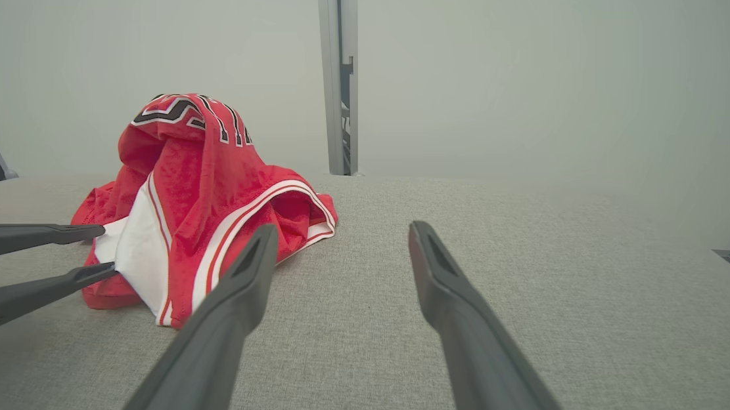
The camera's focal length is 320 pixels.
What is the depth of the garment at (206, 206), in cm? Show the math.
Actual size ≈ 16.2 cm
Endpoints: (114, 307), (256, 152)
Apparent size = √((256 - 114)² + (307 - 152)²) = 210 px
Distance from the camera = focal length × actual size / apparent size = 320 × 16.2 / 210 = 24.7 cm
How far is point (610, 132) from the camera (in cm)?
65.2
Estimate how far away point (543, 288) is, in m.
0.251
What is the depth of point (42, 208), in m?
0.401
